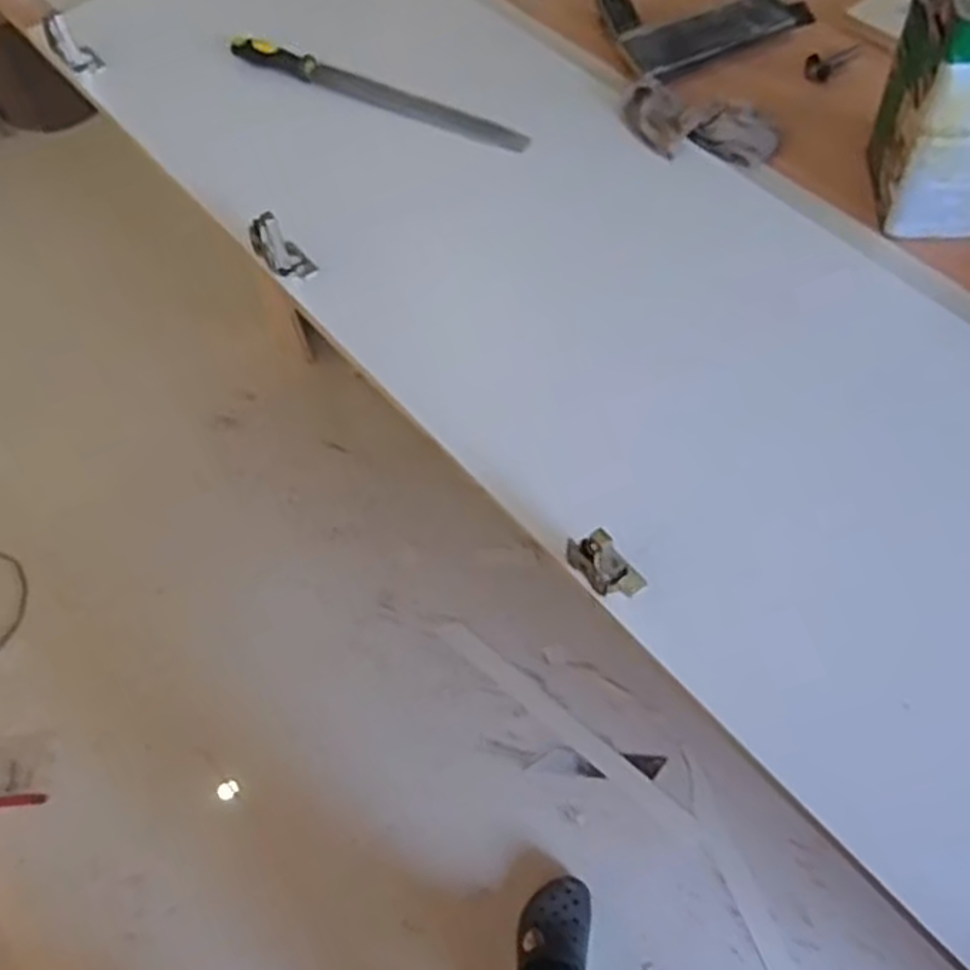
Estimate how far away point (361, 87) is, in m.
1.09
